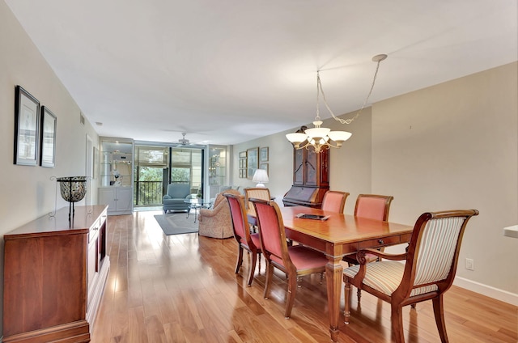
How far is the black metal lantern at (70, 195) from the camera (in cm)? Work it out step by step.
Edges: (57, 177), (69, 221)
Physical size: about 40.4 cm
Size in pixels = sqrt((69 - 57)^2 + (221 - 177)^2) = 46 px
Focal length: about 250 px
Depth = focal length * physical size / size in pixels = 250 * 40.4 / 46 = 219.6 cm
